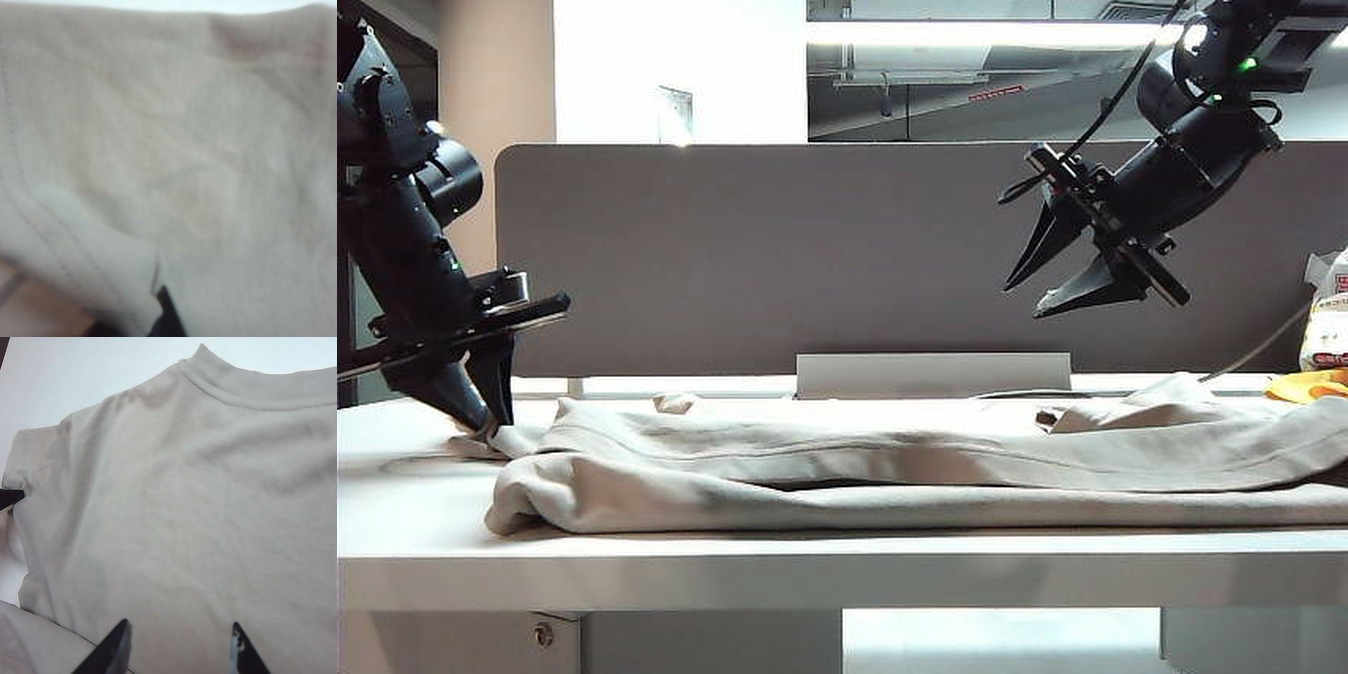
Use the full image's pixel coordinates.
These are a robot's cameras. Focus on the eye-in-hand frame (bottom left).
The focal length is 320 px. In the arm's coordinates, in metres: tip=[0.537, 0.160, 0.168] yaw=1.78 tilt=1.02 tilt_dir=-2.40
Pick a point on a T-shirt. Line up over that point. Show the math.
T-shirt: pixel (227, 498)
Where the gripper would land: (325, 616)
Offset right in the picture: about -0.065 m
Offset up in the picture: about 0.080 m
Picture right, in the arm's axes = (cos(yaw), sin(yaw)) = (cos(1.78), sin(1.78)) = (-0.208, 0.978)
Picture up, in the arm's axes = (-sin(yaw), cos(yaw)) = (-0.978, -0.208)
Move = offset right * picture right + offset up * picture up = -0.065 * (-0.208, 0.978) + 0.080 * (-0.978, -0.208) = (-0.065, -0.080) m
Goal = tip + move = (0.537, 0.160) + (-0.065, -0.080) = (0.472, 0.080) m
Length of the move = sqrt((-0.065)^2 + (-0.080)^2) = 0.103 m
Lined up before moving (within 0.02 m)? 0.103 >= 0.02, so no
